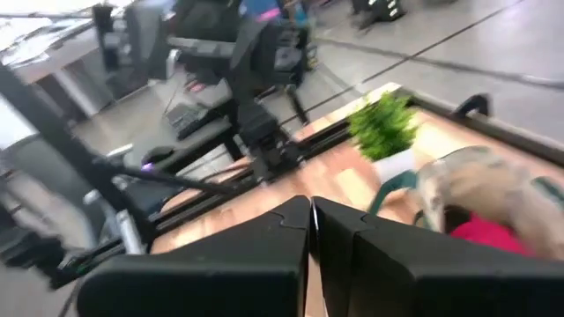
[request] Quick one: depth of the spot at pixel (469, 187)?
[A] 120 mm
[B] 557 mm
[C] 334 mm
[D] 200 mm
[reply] [C] 334 mm
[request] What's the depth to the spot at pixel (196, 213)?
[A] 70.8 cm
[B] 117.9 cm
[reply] [A] 70.8 cm
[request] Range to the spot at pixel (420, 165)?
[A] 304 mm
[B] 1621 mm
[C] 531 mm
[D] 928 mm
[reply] [C] 531 mm
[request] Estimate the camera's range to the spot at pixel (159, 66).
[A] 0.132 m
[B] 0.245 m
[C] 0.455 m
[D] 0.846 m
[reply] [B] 0.245 m
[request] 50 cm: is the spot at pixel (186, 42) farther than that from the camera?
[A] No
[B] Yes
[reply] [A] No
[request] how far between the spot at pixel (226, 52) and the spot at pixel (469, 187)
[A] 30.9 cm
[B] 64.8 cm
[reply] [A] 30.9 cm
